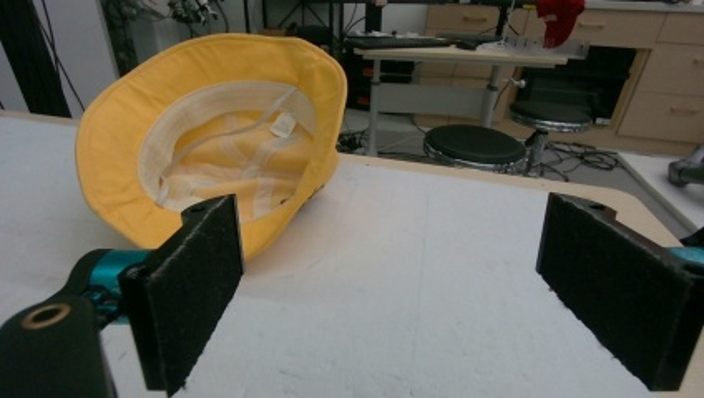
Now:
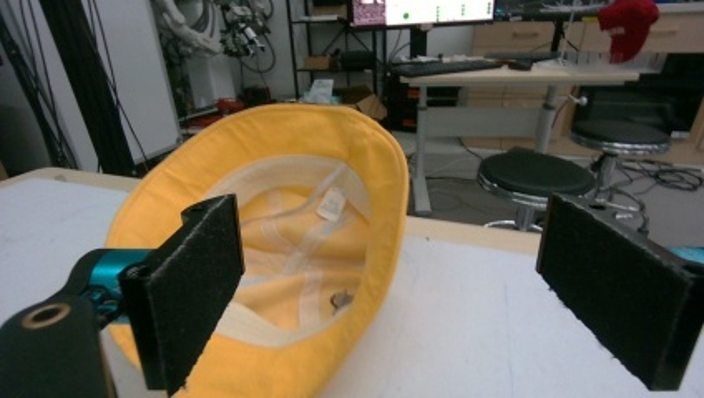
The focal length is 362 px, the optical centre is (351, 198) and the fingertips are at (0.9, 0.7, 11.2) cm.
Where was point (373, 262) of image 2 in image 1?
[313, 166]
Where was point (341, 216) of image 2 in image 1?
[291, 135]
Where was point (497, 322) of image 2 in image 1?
[418, 217]
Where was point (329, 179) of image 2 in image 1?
[281, 100]
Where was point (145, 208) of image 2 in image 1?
[111, 112]
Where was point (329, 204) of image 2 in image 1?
[281, 125]
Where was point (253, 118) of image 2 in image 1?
[211, 44]
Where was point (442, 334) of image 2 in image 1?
[372, 223]
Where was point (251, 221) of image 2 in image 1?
[210, 138]
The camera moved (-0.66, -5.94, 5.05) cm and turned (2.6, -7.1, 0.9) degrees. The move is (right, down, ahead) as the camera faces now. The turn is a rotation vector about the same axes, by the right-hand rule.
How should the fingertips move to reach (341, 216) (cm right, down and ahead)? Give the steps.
Match in image 1: (291, 135)
Lens distortion: small
Corrected for the turn = (291, 135) rotated by (-2.6, 7.1, -0.9) degrees = (336, 153)
Parallax in y = 153 - 216 = -63 px
Pixels from centre = 153 - 198 = -45 px
Depth = (focal length * move down - pixels from centre * move ahead) / parallax = (362 * (-5.94) - (-45) * 5.05) / (-63) = (-2150.28 - (-227.25)) / (-63) = -1923.03 / (-63) = 30.5 cm
Right of the camera = (x - centre x) * depth / focal length = (341 - 351) * 30.5 / 362 = -0.8 cm
Down from the camera = (y - centre y) * depth / focal length = (216 - 198) * 30.5 / 362 = 1.5 cm
From the fingertips = (right, down, depth) - fingertips = (-0.8, 1.5, 30.5) - (0.9, 0.7, 11.2) = (-1.7, 0.8, 19.3) cm
Between the fingers? no
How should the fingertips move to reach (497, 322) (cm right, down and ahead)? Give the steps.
Match in image 1: (418, 217)
Lens distortion: small
Corrected for the turn = (418, 217) rotated by (-2.6, 7.1, -0.9) degrees = (466, 233)
Parallax in y = 233 - 322 = -89 px
Pixels from centre = 233 - 198 = 35 px
Depth = (focal length * move down - pixels from centre * move ahead) / parallax = (362 * (-5.94) - 35 * 5.05) / (-89) = (-2150.28 - 176.75) / (-89) = -2327.03 / (-89) = 26.1 cm
Right of the camera = (x - centre x) * depth / focal length = (497 - 351) * 26.1 / 362 = 10.5 cm
Down from the camera = (y - centre y) * depth / focal length = (322 - 198) * 26.1 / 362 = 8.9 cm
From the fingertips = (right, down, depth) - fingertips = (10.5, 8.9, 26.1) - (0.9, 0.7, 11.2) = (9.6, 8.2, 14.9) cm
Between the fingers? no
